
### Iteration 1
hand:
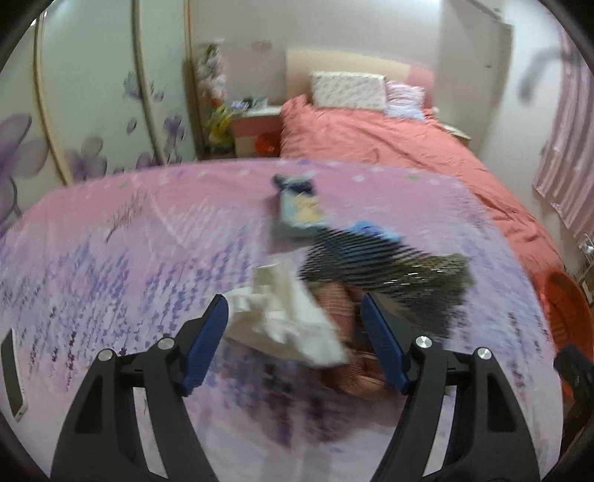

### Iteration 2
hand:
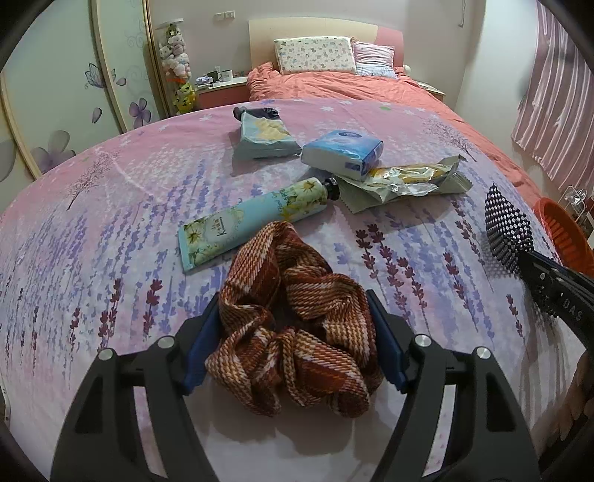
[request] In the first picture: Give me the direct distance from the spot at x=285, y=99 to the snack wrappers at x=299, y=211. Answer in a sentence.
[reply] That's roughly 200.8 centimetres.
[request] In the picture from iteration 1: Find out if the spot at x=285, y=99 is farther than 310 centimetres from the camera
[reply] No
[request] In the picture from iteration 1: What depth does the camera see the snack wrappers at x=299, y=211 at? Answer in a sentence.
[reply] The camera is 24.6 centimetres from the snack wrappers at x=299, y=211.
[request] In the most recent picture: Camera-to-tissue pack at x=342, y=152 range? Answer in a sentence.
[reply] The tissue pack at x=342, y=152 sits about 16.0 centimetres away.
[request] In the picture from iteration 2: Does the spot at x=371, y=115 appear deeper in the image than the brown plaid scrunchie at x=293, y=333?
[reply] Yes
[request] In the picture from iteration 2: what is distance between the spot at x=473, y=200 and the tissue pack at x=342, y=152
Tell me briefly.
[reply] roughly 15.0 centimetres
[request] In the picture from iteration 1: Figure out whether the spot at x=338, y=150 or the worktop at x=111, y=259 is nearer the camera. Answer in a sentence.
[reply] It's the worktop at x=111, y=259.
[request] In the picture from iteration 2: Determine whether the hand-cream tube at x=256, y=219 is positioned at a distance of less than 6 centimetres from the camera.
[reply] No
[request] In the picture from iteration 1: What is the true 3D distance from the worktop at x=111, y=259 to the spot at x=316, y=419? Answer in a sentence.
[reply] I'd say 28.4 centimetres.
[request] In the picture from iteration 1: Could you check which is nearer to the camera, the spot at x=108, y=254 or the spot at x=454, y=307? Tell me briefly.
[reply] Looks like the spot at x=454, y=307.
